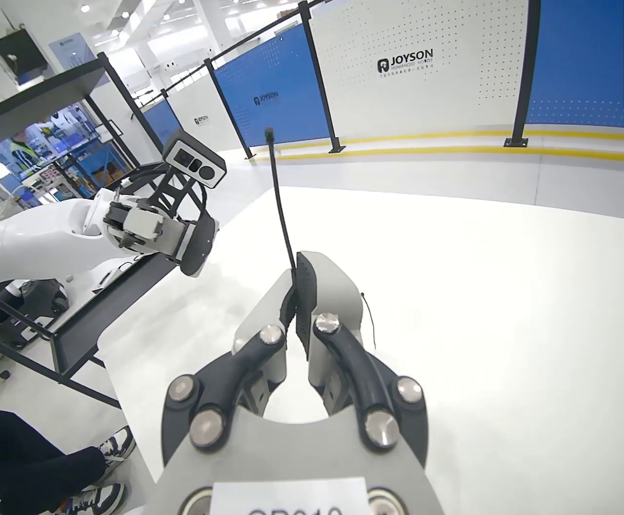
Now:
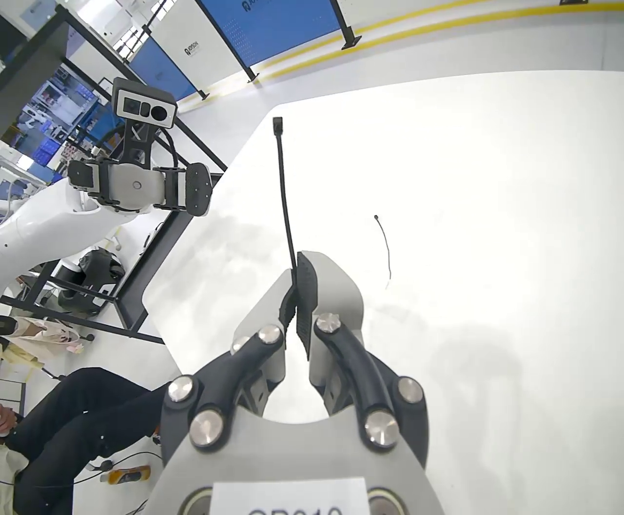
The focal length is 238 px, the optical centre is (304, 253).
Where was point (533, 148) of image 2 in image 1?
[489, 256]
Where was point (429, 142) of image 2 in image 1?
[408, 239]
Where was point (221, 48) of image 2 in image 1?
[229, 124]
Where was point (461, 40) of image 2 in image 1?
[427, 160]
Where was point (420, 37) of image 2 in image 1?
[395, 153]
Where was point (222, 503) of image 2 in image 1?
on the gripper
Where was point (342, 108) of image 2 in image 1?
[337, 198]
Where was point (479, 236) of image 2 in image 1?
[450, 322]
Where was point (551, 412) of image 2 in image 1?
[518, 486]
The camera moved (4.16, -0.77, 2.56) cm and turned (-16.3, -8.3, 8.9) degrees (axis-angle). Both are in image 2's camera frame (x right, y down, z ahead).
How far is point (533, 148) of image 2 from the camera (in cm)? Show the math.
In image 1: (489, 256)
Lens distortion: too large to triangulate
Estimated depth ≈ 23.3 cm
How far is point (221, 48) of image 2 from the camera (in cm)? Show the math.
In image 1: (229, 124)
Lens distortion: too large to triangulate
Estimated depth ≈ 211.5 cm
